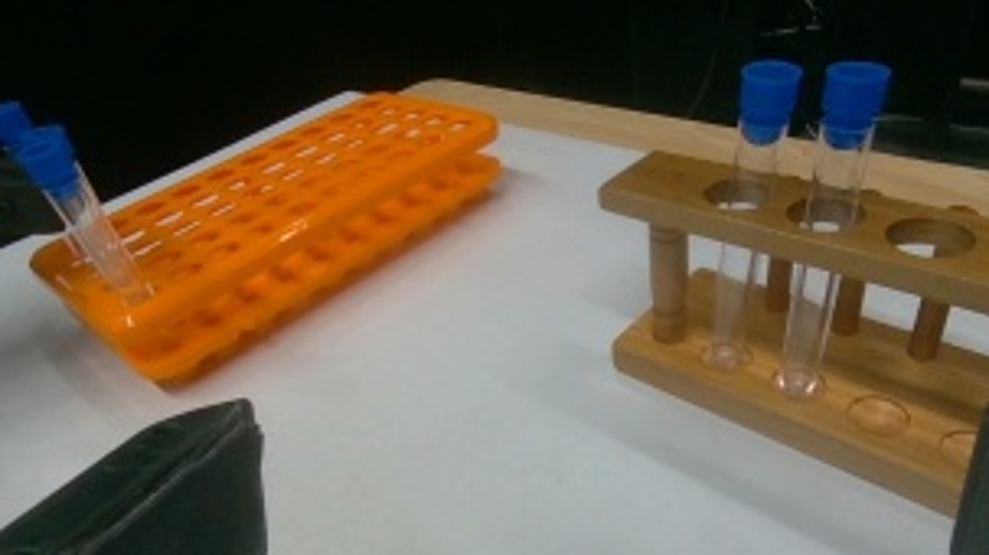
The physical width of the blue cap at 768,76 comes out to 1.5cm.
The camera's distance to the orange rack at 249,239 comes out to 34.6cm.
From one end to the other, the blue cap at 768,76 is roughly 2.2cm.
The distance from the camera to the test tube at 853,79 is 18.7cm.
